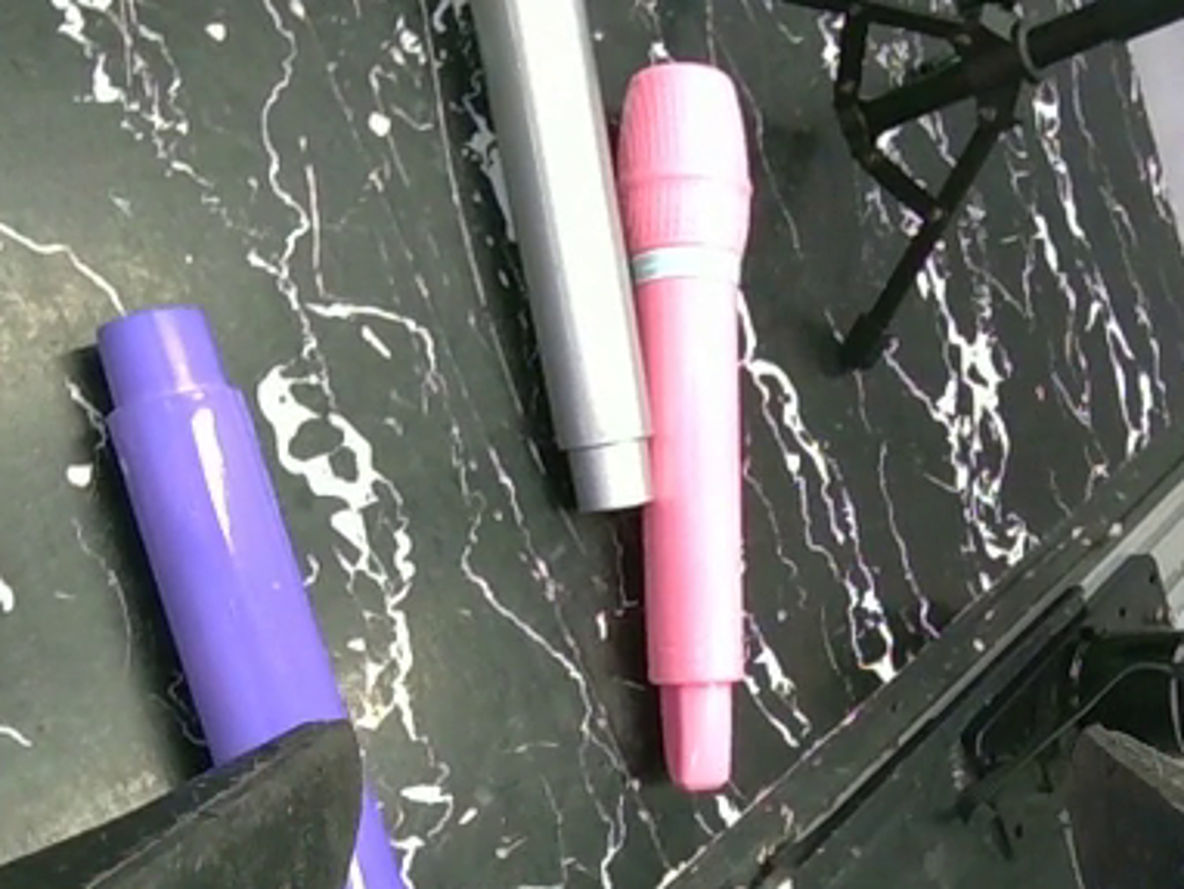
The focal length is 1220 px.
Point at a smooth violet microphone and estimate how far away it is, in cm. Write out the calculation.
Pixel: (683, 153)
Edge pixels: (683, 63), (683, 788)
Span in pixels = 788 - 63 = 725 px
Physical span ≈ 23.4 cm
Distance from the camera = focal length * physical span / span in pixels = 1220 * 23.4 / 725 = 39.4 cm
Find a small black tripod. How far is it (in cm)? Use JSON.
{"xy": [1002, 51], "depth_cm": 42.3}
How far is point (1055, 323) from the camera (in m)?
0.616
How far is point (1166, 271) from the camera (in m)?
0.710
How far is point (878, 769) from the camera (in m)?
0.506
